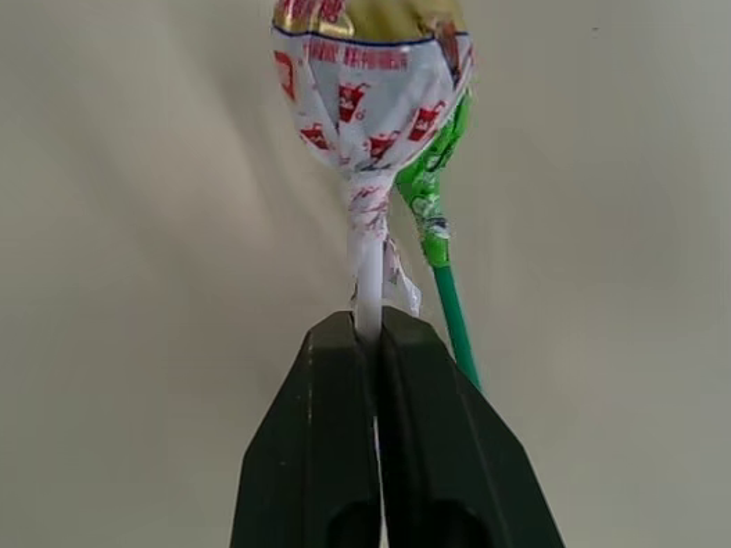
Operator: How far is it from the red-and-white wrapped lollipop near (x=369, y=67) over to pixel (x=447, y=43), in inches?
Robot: About 0.5 in.
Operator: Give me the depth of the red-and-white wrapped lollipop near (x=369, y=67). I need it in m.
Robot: About 0.081 m.
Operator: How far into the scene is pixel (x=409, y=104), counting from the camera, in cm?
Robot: About 8.3 cm.
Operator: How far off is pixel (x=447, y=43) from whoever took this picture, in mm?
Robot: About 83 mm.
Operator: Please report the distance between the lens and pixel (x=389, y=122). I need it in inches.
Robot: About 3.3 in.
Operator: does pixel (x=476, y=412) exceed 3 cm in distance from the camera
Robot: Yep.
